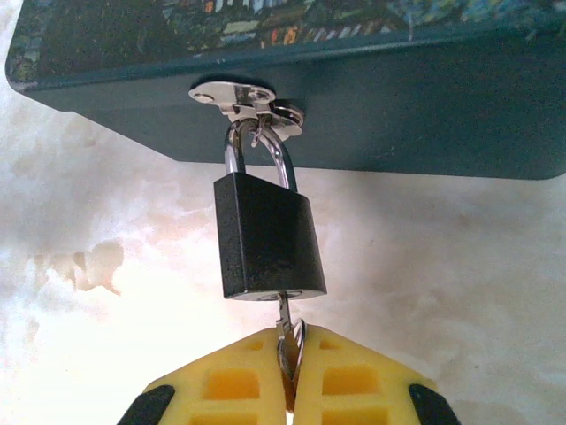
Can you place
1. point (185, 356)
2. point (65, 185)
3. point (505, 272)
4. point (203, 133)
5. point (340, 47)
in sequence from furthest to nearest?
point (65, 185) > point (185, 356) > point (203, 133) > point (505, 272) > point (340, 47)

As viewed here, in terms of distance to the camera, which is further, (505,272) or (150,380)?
(150,380)

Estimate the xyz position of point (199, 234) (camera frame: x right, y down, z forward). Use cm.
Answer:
(-3.8, 0.8, 15.9)

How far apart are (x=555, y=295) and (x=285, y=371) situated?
82 millimetres

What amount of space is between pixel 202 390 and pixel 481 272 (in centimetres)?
9.0

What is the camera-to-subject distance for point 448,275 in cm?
11.2

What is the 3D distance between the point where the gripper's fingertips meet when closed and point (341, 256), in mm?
46

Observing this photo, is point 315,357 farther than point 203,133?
No

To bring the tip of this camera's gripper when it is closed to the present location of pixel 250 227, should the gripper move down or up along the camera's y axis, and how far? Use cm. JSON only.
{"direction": "up", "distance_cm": 3.3}

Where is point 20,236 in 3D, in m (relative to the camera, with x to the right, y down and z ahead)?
(-0.167, 0.013, 0.219)

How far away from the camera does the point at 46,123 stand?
0.236 m

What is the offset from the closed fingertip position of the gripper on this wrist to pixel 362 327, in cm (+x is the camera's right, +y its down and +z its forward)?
(2.7, 0.3, 2.7)

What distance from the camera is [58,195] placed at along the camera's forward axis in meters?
0.212

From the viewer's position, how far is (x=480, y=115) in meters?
0.077

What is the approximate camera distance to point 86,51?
3.75 inches

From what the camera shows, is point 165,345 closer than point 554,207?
No

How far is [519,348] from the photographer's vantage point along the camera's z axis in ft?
0.328

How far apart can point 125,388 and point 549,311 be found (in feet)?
0.552

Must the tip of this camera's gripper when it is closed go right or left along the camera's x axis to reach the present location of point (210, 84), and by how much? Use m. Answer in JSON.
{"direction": "left", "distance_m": 0.018}

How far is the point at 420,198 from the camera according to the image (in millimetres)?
121

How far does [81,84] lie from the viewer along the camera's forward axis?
0.313ft

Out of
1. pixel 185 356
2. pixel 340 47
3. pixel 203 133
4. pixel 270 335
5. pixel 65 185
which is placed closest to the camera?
pixel 340 47

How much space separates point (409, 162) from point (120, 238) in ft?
0.477

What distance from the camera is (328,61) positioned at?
66mm

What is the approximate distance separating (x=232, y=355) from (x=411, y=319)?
0.217ft

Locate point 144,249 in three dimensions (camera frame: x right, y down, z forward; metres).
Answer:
(-0.068, 0.016, 0.171)

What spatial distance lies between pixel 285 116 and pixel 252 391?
66 millimetres
